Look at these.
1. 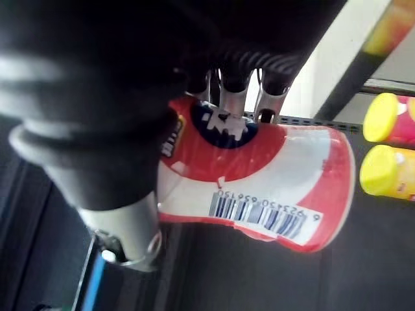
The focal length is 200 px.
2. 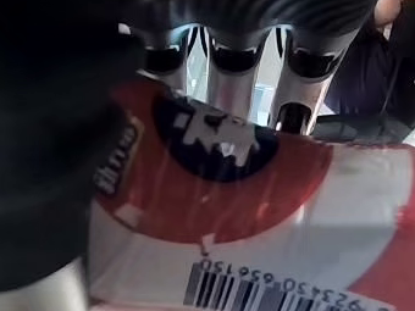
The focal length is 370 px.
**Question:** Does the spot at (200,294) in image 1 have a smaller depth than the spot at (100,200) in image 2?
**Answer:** Nope

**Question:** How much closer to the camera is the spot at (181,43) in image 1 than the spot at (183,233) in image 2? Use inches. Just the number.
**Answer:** 1.0

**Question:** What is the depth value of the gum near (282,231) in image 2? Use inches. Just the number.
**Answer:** 3.1

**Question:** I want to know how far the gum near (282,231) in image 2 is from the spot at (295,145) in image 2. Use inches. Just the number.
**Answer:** 0.8

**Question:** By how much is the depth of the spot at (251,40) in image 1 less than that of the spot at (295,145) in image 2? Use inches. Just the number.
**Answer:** 1.0

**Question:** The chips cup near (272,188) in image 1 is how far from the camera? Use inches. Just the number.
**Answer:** 3.4

